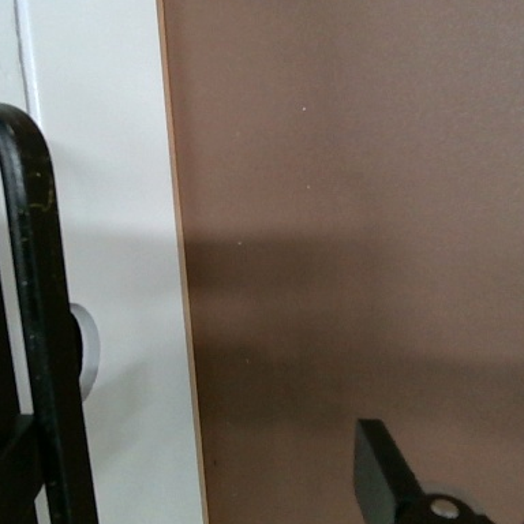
The Euclidean distance from the gripper fingertips to the black U-shaped handle near (37,324) is 7 cm.
